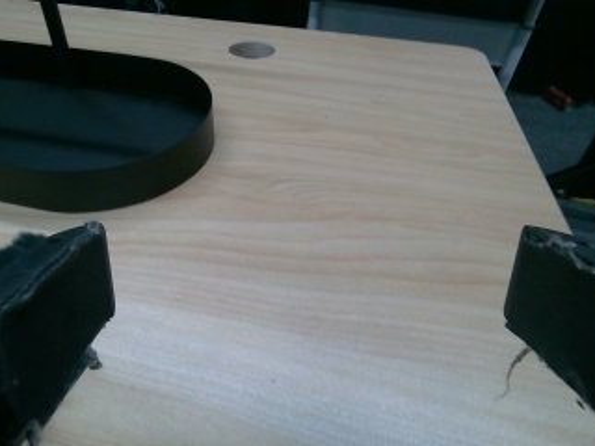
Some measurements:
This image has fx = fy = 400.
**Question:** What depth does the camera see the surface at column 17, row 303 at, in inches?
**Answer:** 2.3 in

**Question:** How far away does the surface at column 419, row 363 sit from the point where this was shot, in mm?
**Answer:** 174 mm

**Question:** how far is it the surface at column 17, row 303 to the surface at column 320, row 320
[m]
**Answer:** 0.140 m

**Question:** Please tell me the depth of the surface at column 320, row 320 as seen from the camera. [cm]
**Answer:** 18.5 cm

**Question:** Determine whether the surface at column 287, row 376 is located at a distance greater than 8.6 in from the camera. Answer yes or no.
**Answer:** no

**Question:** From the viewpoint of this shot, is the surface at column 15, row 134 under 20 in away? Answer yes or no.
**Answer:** yes

